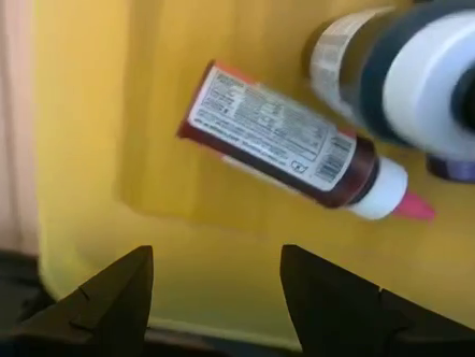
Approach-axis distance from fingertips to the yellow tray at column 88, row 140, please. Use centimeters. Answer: approx. 7.7 cm
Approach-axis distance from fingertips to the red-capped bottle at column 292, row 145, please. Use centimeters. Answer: approx. 3.4 cm
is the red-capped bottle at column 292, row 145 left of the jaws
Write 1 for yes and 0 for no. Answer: 0
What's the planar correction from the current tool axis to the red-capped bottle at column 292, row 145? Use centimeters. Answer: 2.9 cm right; 2.9 cm up
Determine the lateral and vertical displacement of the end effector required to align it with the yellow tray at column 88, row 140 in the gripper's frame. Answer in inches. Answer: 2.4 in left; 0.9 in up
